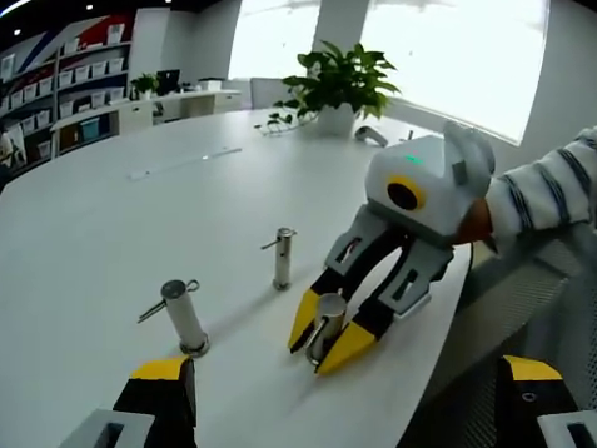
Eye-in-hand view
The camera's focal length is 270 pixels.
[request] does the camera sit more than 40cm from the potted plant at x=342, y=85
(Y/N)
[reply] Y
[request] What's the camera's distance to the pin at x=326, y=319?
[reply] 16cm
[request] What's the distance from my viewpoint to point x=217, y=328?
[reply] 21cm
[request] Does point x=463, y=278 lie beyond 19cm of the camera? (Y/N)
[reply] Y
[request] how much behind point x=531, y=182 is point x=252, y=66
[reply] 333cm
